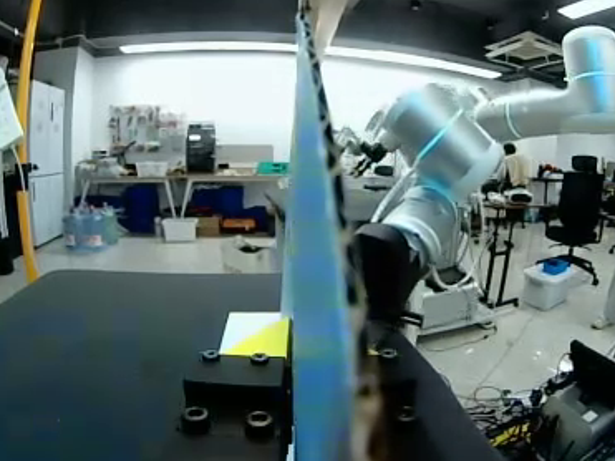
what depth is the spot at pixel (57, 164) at 3601mm.
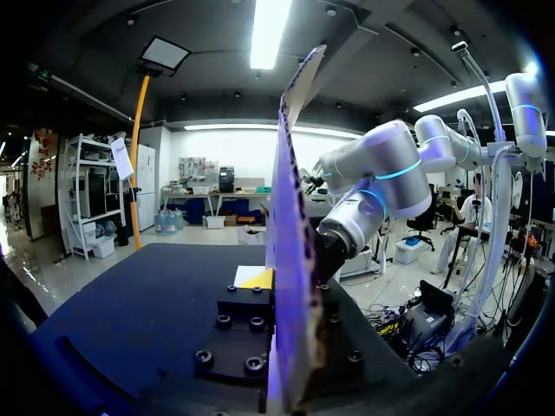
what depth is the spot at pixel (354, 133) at 4897mm.
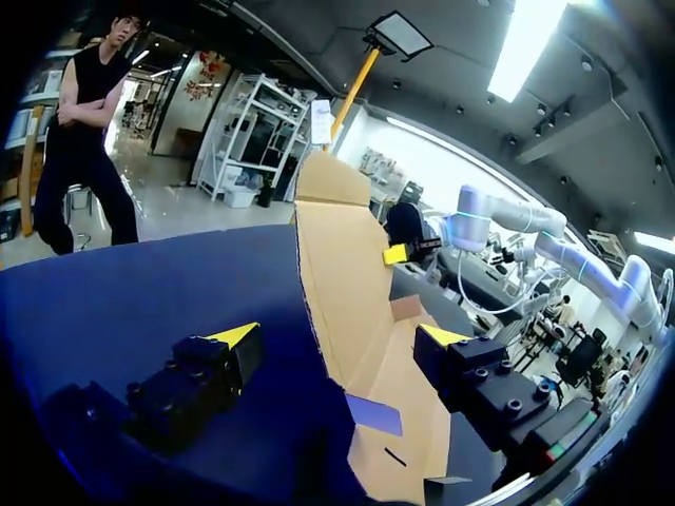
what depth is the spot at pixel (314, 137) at 961mm.
